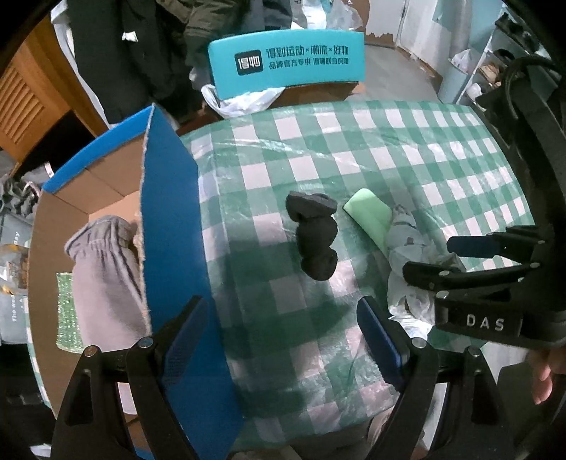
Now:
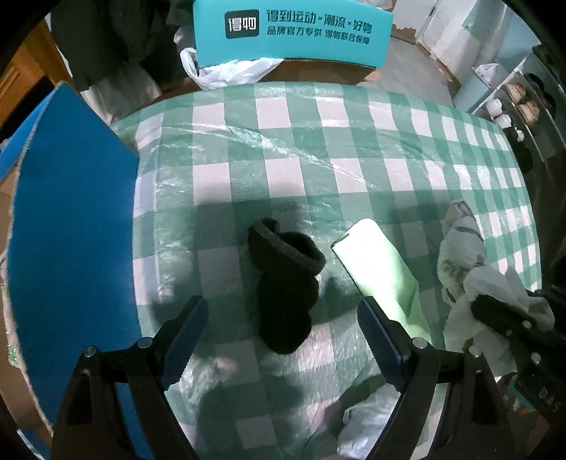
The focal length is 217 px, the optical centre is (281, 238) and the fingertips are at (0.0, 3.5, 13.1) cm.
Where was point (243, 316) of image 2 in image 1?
[288, 257]
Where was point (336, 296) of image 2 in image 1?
[351, 241]
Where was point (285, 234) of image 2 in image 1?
[311, 194]
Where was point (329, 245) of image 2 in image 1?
[340, 207]
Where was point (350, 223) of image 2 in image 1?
[352, 192]
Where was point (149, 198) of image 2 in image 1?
[212, 188]
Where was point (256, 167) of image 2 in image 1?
[283, 163]
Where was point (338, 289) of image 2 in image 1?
[352, 236]
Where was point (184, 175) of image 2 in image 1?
[236, 172]
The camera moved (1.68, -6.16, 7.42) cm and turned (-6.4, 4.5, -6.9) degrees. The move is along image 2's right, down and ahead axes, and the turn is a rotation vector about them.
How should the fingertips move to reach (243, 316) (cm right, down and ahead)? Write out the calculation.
Match in image 1: (288, 257)
Lens distortion: small
With the camera's turn undone = (288, 257) rotated by (6.4, -4.5, 6.9) degrees = (270, 232)
Shift in y = 232 − 316 = -84 px
Pixels from centre = 232 − 238 = -6 px
Depth = (focal length × move down − pixels from centre × move ahead) ÷ shift = (217 × (-6.16) − (-6) × 7.42) ÷ (-84) = (-1336.72 − (-44.52)) ÷ (-84) = -1292.2 ÷ (-84) = 15.4 cm
Right of the camera ≈ -2.9 cm
Down from the camera ≈ 5.9 cm
From the fingertips = (right, down, depth) − fingertips = (-2.9, 5.9, 15.4) − (0.0, 3.5, 13.1) = (-2.9, 2.4, 2.3) cm
Would the fingertips close on that exact spot? no
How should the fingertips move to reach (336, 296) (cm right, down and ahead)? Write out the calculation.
Match in image 1: (351, 241)
Lens distortion: small
With the camera's turn undone = (351, 241) rotated by (6.4, -4.5, 6.9) degrees = (333, 224)
Shift in y = 224 − 296 = -72 px
Pixels from centre = 224 − 238 = -14 px
Depth = (focal length × move down − pixels from centre × move ahead) ÷ shift = (217 × (-6.16) − (-14) × 7.42) ÷ (-72) = (-1336.72 − (-103.88)) ÷ (-72) = -1232.84 ÷ (-72) = 17.1 cm
Right of the camera ≈ 4.6 cm
Down from the camera ≈ 4.8 cm
From the fingertips = (right, down, depth) − fingertips = (4.6, 4.8, 17.1) − (0.0, 3.5, 13.1) = (4.6, 1.3, 4.0) cm
Would the fingertips close on that exact spot? no
